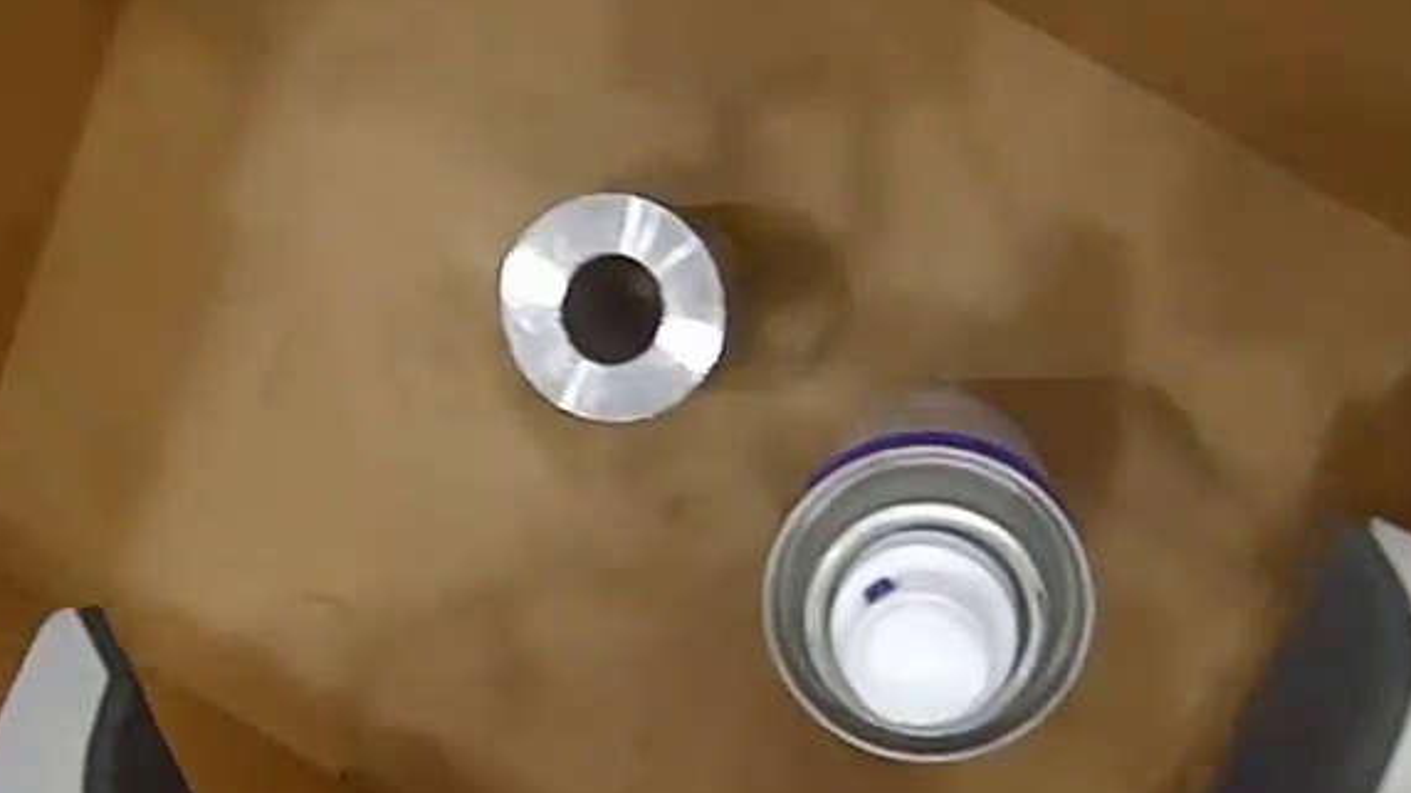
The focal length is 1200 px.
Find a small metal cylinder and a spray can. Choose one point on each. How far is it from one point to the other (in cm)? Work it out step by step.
Small metal cylinder: pixel (609, 295), depth ~ 22.8 cm
Spray can: pixel (927, 594), depth ~ 15.7 cm
Gap in the image plane ~ 7.1 cm
Depth gap = 22.8 - 15.7 = 7.1 cm
Total distance = sqrt(gap in the image plane**2 + depth gap**2) = sqrt(7.1**2 + 7.1**2) = 10.0 cm
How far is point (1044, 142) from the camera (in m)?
0.24
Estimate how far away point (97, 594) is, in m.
0.30
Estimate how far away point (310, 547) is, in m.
0.29
